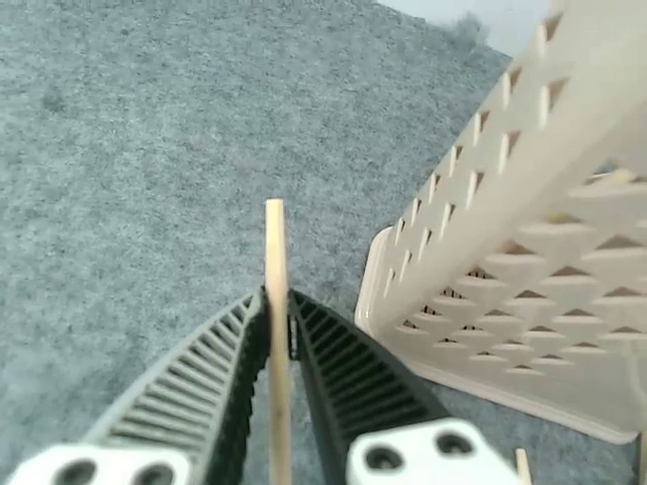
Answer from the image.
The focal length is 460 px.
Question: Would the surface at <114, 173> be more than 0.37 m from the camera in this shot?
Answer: No

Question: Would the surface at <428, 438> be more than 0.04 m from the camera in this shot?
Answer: Yes

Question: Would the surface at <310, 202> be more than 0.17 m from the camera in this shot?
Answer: Yes

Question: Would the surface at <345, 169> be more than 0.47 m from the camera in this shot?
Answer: No

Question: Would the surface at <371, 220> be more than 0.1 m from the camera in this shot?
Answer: Yes

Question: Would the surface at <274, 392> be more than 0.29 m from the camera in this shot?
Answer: No

